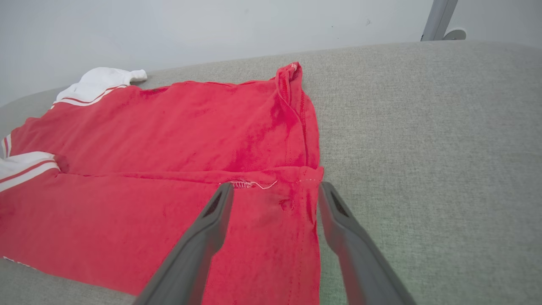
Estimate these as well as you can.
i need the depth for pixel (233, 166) 18.6 cm.
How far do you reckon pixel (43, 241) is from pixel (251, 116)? 23.1 cm.
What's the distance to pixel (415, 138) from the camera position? 17.9 cm.
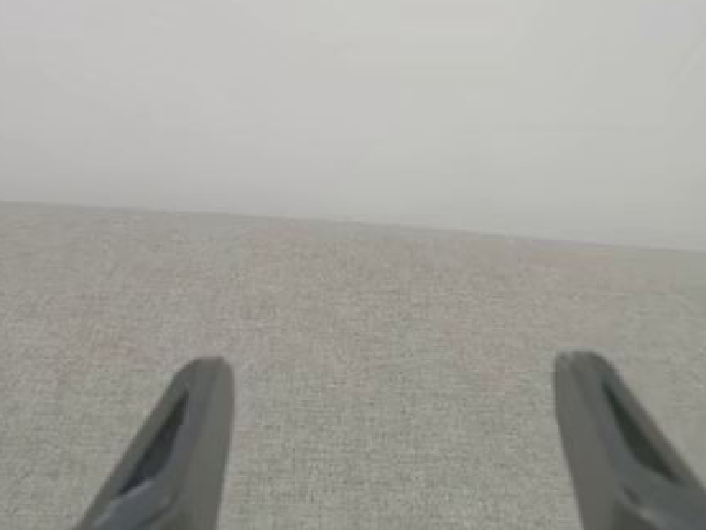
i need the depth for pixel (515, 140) 66.4 cm.
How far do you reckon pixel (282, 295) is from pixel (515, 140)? 32.8 cm.
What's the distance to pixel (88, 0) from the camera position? 60.1 cm.
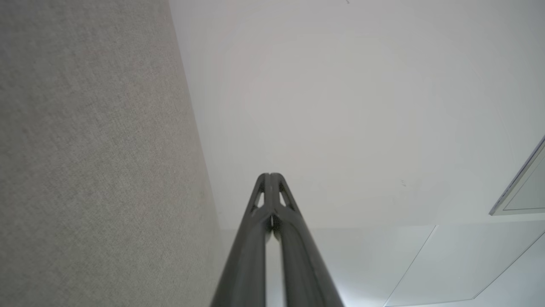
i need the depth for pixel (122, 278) 19.5 cm.
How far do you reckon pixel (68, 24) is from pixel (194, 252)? 34.6 cm.
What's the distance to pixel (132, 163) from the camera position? 21.4 cm.
